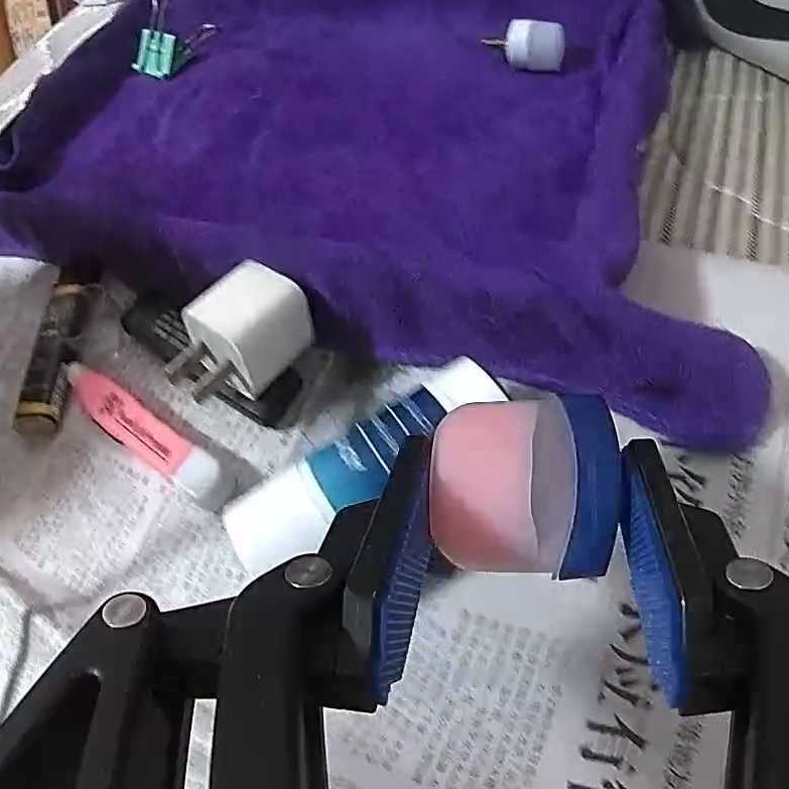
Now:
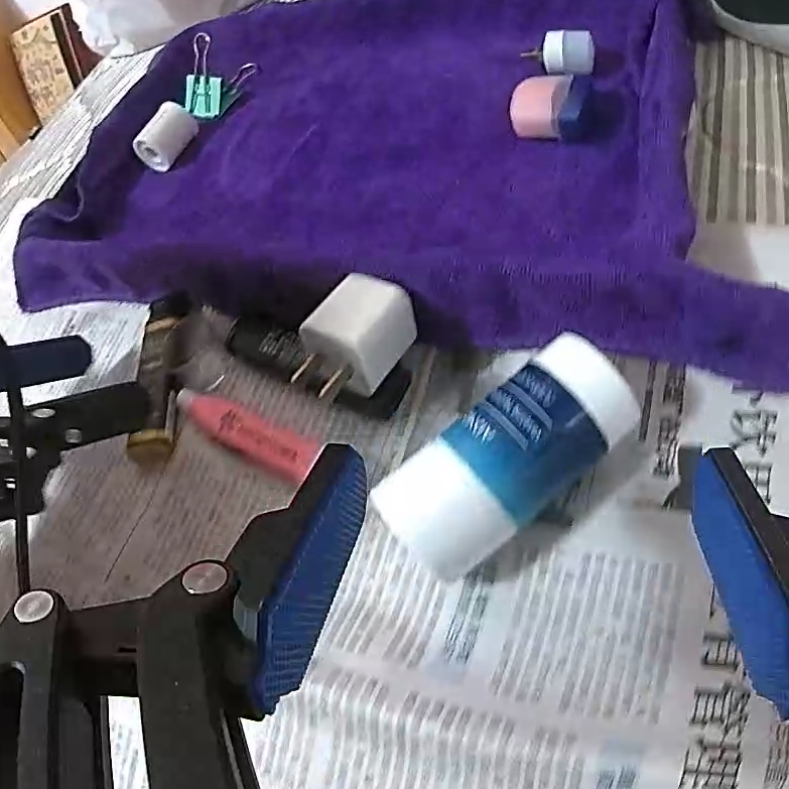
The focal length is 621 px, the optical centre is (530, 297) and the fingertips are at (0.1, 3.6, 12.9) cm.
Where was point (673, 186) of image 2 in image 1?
[619, 201]
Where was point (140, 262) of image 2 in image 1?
[51, 221]
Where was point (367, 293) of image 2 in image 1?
[257, 285]
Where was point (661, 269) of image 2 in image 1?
[589, 293]
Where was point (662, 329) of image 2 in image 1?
[585, 362]
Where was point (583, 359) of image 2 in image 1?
[479, 389]
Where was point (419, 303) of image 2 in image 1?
[317, 302]
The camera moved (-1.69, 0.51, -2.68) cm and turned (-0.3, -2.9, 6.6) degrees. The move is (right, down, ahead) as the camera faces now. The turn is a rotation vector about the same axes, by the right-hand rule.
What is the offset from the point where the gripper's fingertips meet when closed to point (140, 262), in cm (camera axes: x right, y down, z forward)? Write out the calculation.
In image 1: (51, 221)
Lens distortion: too large to triangulate
Depth by eye ≈ 23.1 cm
Right of the camera ≈ -16.9 cm
Down from the camera ≈ -1.5 cm
From the fingertips = (right, down, depth) - fingertips = (-16.9, -1.5, 23.1) - (0.1, 3.6, 12.9) = (-17.0, -5.1, 10.2) cm
Would the fingertips close on that exact spot? no
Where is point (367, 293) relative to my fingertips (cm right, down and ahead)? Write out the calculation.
In image 1: (257, 285)
Lens distortion: too large to triangulate
Depth by eye ≈ 20.1 cm
Right of the camera = (x - centre x) · depth / focal length = (367 - 530) · 20.1 / 621 = -5.3 cm
Down from the camera = (y - centre y) · depth / focal length = (293 - 297) · 20.1 / 621 = -0.1 cm
From the fingertips = (right, down, depth) - fingertips = (-5.3, -0.1, 20.1) - (0.1, 3.6, 12.9) = (-5.4, -3.7, 7.2) cm
Would the fingertips close on that exact spot? no
